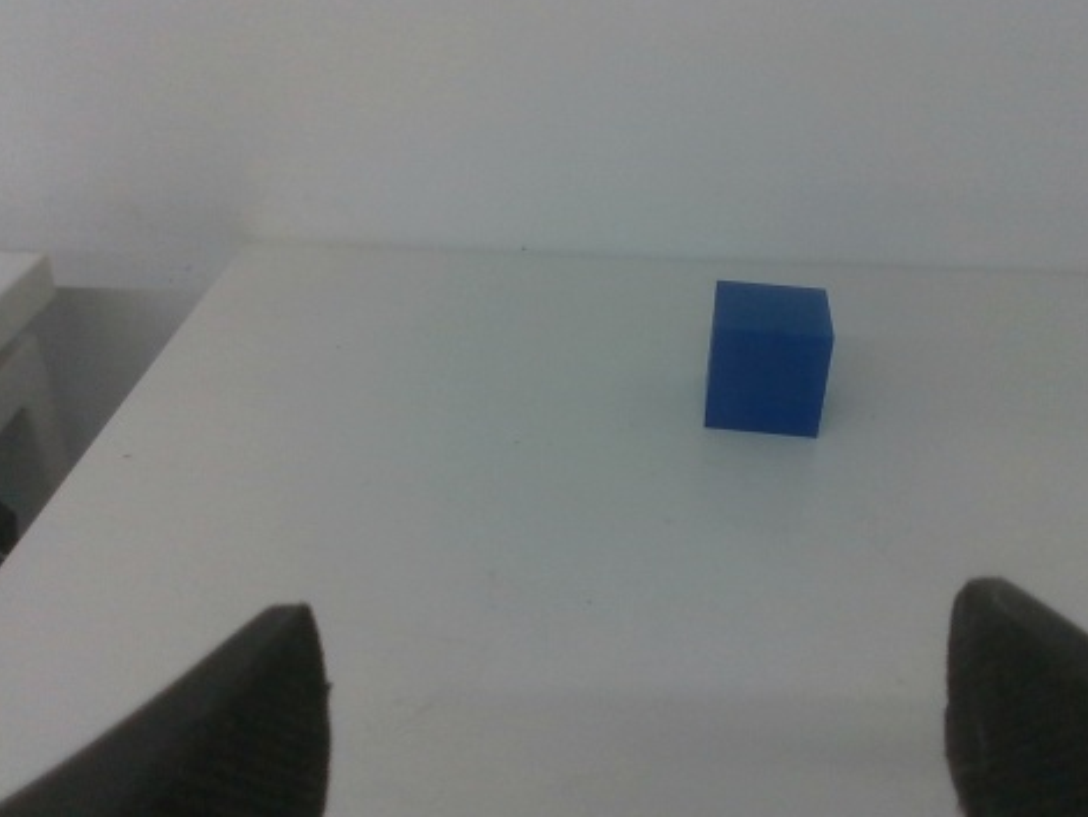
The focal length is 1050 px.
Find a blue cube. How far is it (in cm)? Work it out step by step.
Position in the image: (771, 319)
Endpoints: (763, 430), (776, 287)
Apparent span = √((776 - 763)² + (430 - 287)²) = 144 px
Physical span ≈ 6.5 cm
Depth = focal length · physical span / apparent span = 1050 · 6.5 / 144 = 47.4 cm
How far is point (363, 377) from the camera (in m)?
0.507
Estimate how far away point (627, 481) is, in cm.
43.8
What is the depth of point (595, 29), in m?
0.575
